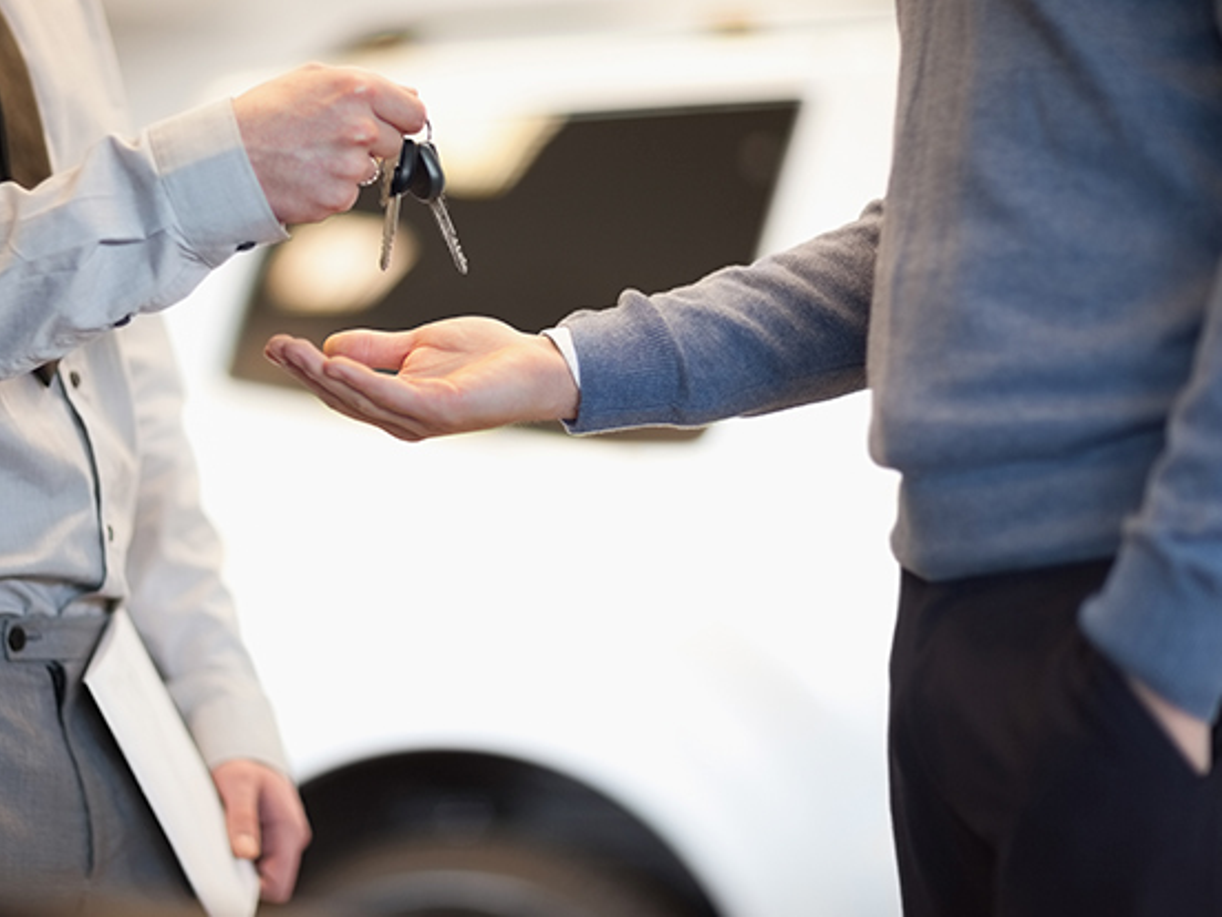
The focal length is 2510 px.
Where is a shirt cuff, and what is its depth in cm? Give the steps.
Position in the image: (211, 182)
Endpoints: (180, 114), (240, 249)
Apparent size = √((240 − 180)² + (249 − 114)²) = 148 px
Physical size ≈ 9.2 cm
Distance = focal length × physical size / apparent size = 2510 × 9.2 / 148 = 156.0 cm
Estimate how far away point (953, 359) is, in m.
1.337
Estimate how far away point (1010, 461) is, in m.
1.325
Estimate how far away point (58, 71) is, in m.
1.838
